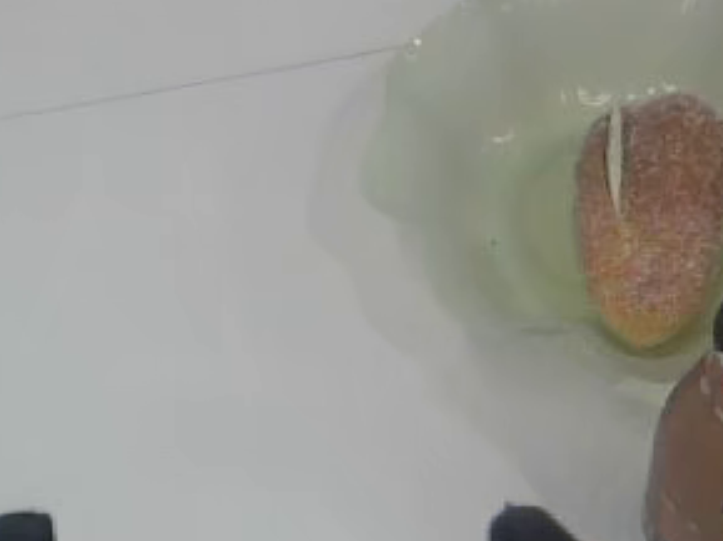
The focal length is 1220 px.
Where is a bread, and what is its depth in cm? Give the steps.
Pixel: (654, 183)
Edges: (658, 98), (658, 345)
Apparent size = 345 - 98 = 247 px
Real size: about 10.0 cm
Distance from the camera = focal length * real size / apparent size = 1220 * 10.0 / 247 = 49.4 cm
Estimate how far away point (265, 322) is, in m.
0.53
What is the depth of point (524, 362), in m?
0.50
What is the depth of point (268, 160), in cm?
58.8
